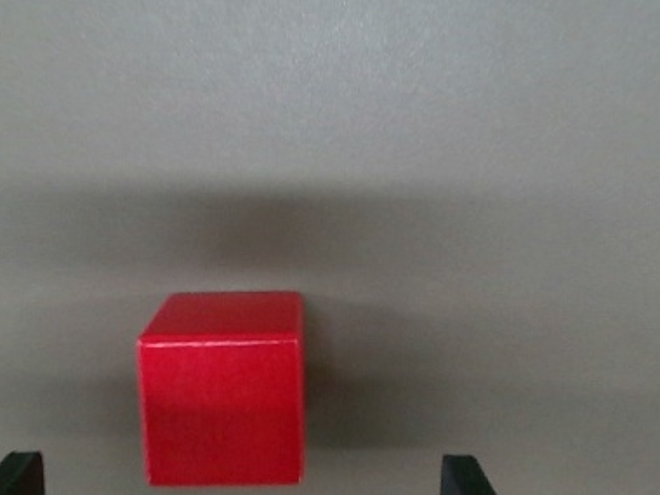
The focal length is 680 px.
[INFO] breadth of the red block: 49mm
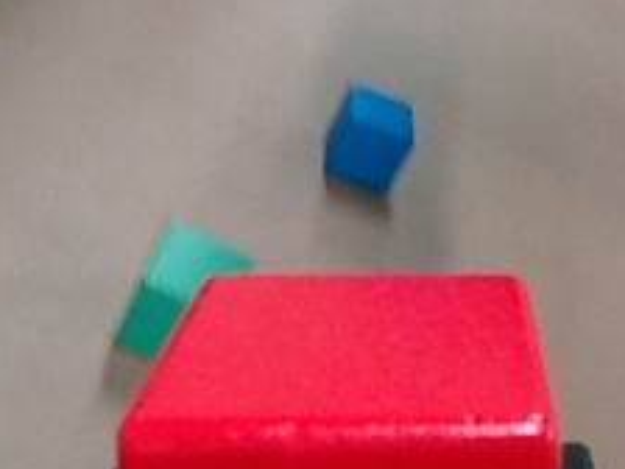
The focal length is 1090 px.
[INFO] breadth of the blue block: 57mm
